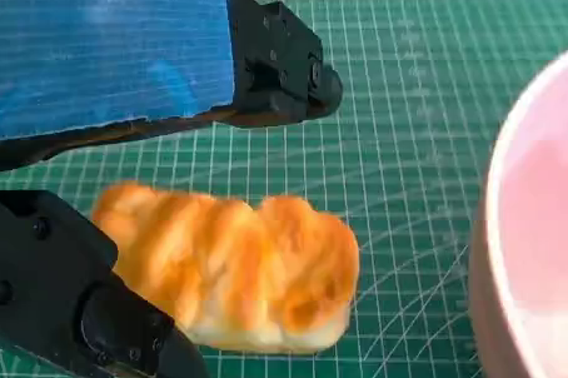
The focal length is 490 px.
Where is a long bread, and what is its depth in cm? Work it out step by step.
Pixel: (230, 270)
Endpoints: (216, 349), (229, 198)
Size in the image = √((229 − 216)² + (349 − 198)²) = 152 px
Real size ≈ 6.0 cm
Distance = focal length × real size ÷ size in the image = 490 × 6.0 ÷ 152 = 19.3 cm
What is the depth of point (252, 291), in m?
0.180
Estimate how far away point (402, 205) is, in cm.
24.2
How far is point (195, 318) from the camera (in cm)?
18.4
